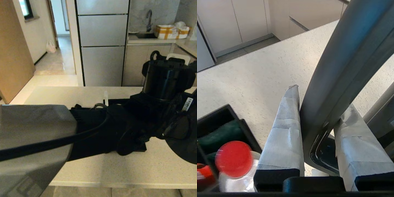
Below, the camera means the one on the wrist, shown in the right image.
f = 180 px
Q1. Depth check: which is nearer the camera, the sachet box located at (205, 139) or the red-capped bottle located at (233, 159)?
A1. The nearer one is the red-capped bottle.

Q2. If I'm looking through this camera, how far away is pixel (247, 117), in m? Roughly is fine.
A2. Around 0.46 m.

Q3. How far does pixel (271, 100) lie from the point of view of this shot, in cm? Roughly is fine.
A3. It's 50 cm away.

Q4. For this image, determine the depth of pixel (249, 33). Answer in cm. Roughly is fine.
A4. 199 cm.

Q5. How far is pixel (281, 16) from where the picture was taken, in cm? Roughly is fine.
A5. Approximately 181 cm.

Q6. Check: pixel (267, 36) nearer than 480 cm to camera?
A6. Yes.

